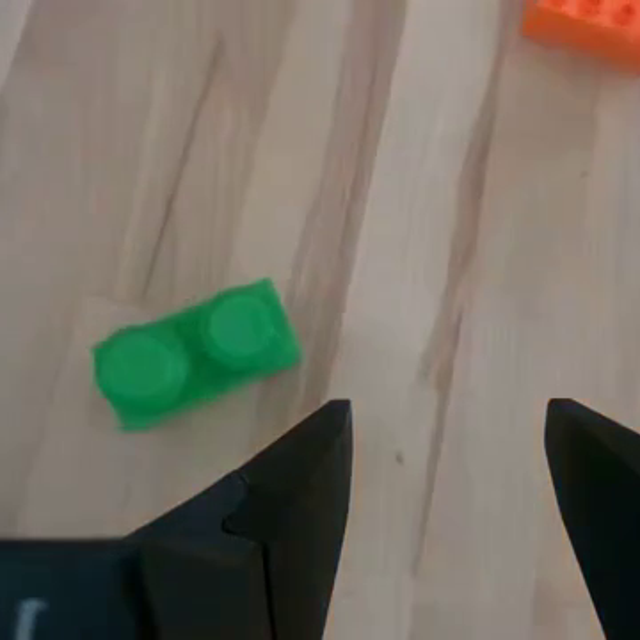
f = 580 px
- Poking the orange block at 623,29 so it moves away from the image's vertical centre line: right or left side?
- Left
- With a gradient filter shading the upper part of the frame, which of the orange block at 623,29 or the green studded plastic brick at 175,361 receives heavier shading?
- The orange block
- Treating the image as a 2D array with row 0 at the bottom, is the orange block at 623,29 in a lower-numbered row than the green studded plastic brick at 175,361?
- No
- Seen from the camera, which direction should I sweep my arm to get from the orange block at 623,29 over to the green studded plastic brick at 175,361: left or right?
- Left
